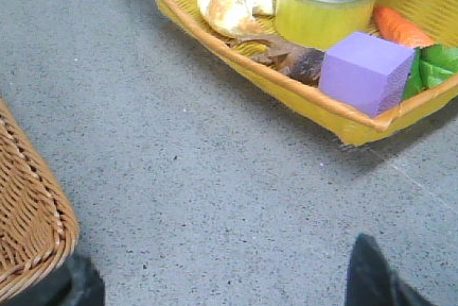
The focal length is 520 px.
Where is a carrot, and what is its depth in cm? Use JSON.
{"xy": [397, 29], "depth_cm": 56.0}
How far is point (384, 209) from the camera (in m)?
0.425
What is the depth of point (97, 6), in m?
0.649
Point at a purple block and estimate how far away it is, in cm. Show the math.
Location: (366, 68)
Edges: (323, 60), (404, 86)
Span in pixels = √((404 - 323)² + (86 - 60)²) = 85 px
Physical span ≈ 7.7 cm
Depth = focal length · physical span / span in pixels = 520 · 7.7 / 85 = 47.1 cm
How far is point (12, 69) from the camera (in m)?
0.545
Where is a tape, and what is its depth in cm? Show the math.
Location: (321, 7)
Edges: (277, 1), (371, 13)
Span in pixels = √((371 - 277)² + (13 - 1)²) = 95 px
Physical span ≈ 10.3 cm
Depth = focal length · physical span / span in pixels = 520 · 10.3 / 95 = 56.4 cm
